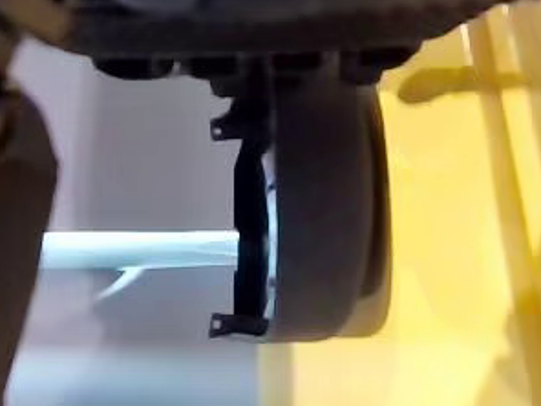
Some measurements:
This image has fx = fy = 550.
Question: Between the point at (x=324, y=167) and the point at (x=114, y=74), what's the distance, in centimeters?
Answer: Roughly 5.4 centimeters.

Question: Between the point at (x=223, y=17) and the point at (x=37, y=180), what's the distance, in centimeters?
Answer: Roughly 2.7 centimeters.

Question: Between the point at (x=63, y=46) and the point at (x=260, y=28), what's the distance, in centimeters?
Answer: Roughly 2.4 centimeters.

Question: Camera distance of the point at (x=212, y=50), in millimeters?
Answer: Roughly 73 millimeters.

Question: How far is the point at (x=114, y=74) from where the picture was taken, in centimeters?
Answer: Roughly 10.0 centimeters.

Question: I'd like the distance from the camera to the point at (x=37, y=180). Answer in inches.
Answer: Roughly 2.3 inches.

